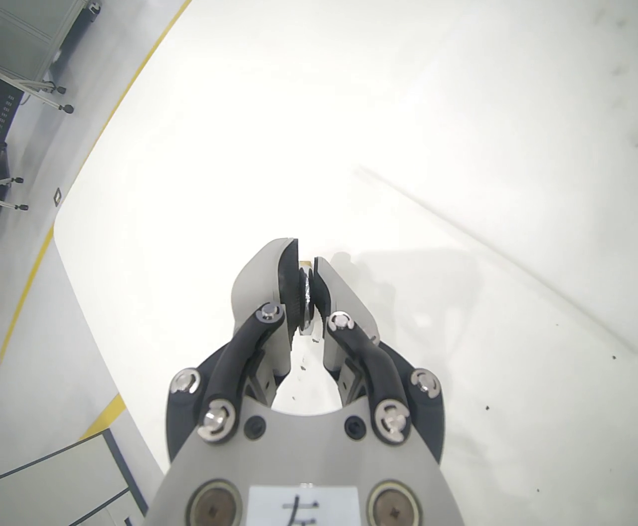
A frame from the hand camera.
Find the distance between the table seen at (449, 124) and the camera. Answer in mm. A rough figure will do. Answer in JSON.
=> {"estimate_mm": 145}
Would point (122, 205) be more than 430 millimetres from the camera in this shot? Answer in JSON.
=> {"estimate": false}
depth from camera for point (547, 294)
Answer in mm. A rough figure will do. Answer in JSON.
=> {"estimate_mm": 128}
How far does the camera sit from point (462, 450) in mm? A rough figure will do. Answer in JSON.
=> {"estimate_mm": 143}
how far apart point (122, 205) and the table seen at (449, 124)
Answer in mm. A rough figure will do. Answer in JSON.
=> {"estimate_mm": 313}
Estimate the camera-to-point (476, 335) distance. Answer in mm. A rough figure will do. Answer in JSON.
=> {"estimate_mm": 141}
